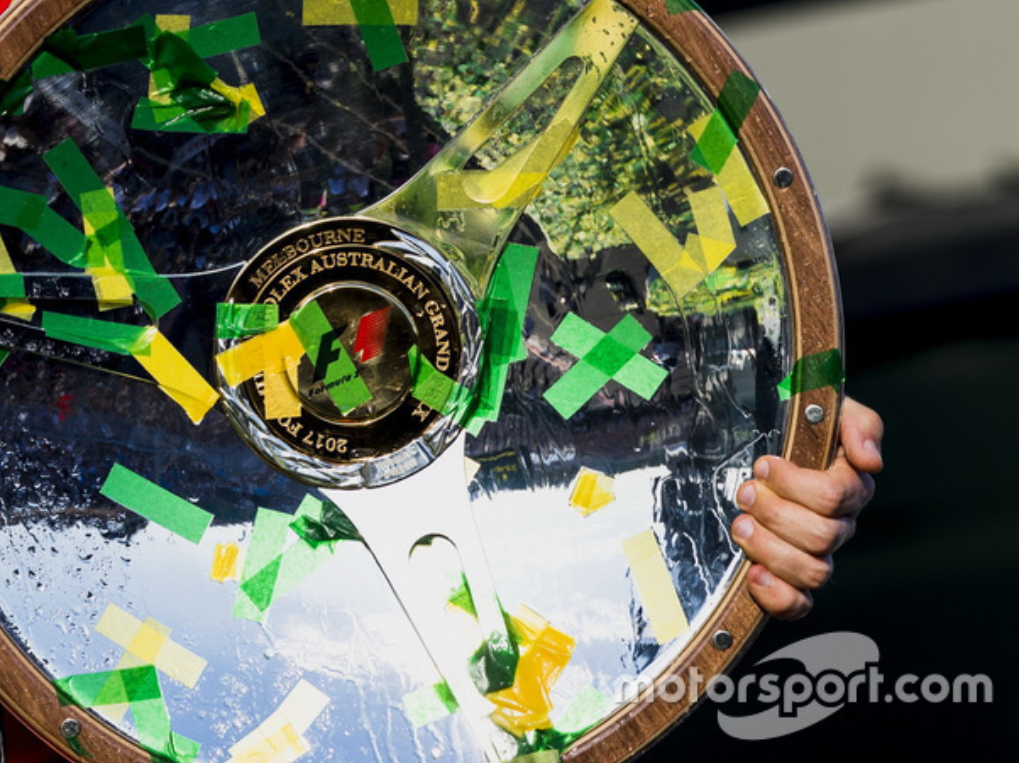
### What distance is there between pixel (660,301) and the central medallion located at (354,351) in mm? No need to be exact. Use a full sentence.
The actual distance between pixel (660,301) and the central medallion located at (354,351) is close to 136 millimetres.

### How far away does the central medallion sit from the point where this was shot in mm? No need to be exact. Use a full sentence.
Seen from the camera, the central medallion lies at a depth of 982 millimetres.

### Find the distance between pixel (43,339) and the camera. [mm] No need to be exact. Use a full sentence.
In this image, the depth of pixel (43,339) is roughly 949 millimetres.

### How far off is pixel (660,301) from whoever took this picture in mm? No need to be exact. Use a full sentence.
In camera coordinates, pixel (660,301) has a depth of 963 millimetres.

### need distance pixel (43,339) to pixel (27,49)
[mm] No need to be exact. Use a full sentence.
Between pixel (43,339) and pixel (27,49), the distance is 127 millimetres.

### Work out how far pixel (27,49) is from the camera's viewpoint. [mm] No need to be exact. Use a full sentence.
The depth of pixel (27,49) is 901 millimetres.

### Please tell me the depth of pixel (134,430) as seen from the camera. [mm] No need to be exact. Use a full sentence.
Pixel (134,430) has a depth from the camera of 967 millimetres.

